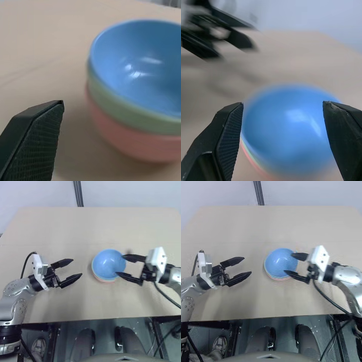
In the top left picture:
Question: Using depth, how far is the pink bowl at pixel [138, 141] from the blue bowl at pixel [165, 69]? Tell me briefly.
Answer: Roughly 0.112 metres in a straight line.

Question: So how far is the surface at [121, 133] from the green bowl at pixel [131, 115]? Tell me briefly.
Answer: About 0.024 metres.

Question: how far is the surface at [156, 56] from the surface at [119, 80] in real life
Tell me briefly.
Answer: Around 0.053 metres, point to point.

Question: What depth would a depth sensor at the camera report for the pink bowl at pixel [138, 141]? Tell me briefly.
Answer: 0.194 metres or so.

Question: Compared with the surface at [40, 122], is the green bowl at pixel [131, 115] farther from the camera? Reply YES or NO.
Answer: YES

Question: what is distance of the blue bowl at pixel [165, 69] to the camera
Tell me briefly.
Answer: Its depth is about 0.272 metres.

